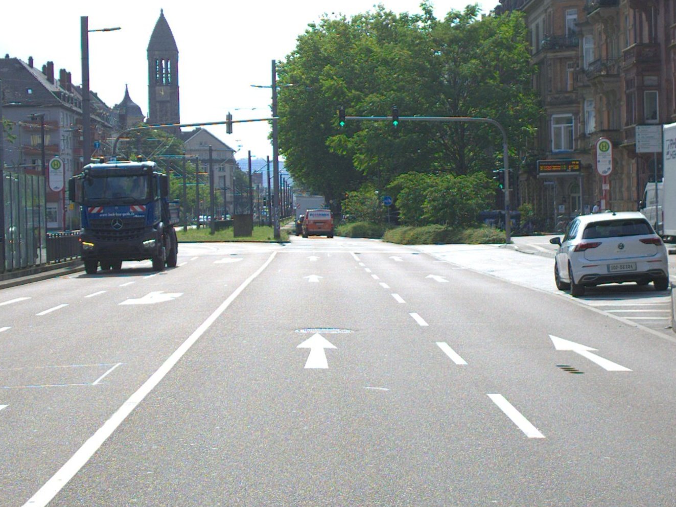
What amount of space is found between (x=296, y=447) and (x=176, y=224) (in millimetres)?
42133

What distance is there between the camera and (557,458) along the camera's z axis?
1165 cm

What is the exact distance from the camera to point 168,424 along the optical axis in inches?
522

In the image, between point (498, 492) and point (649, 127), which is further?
point (649, 127)

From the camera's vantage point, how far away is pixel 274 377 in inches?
675

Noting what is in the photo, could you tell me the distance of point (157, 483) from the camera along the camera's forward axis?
34.0 feet

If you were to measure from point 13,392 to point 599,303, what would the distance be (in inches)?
627

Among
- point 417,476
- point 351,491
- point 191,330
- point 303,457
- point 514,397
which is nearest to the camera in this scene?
point 351,491

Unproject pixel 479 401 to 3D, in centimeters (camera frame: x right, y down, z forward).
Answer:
(122, 127, 1508)

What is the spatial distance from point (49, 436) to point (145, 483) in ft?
8.54

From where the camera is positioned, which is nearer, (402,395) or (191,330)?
(402,395)

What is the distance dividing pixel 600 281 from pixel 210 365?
588 inches

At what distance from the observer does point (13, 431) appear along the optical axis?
13.2m

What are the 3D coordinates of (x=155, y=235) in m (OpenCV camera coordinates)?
(-5.61, -0.54, 53.65)

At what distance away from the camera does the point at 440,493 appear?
33.1 ft

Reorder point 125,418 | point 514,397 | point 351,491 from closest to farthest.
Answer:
1. point 351,491
2. point 125,418
3. point 514,397

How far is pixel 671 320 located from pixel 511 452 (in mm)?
14720

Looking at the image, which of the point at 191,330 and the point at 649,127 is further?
the point at 649,127

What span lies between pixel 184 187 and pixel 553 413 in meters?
40.4

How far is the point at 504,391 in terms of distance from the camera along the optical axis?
15.8 metres

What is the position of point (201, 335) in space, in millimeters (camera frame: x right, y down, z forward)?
(-1790, 1063, 22864)

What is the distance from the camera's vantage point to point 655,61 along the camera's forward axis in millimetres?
79935

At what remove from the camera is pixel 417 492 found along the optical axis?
10076mm
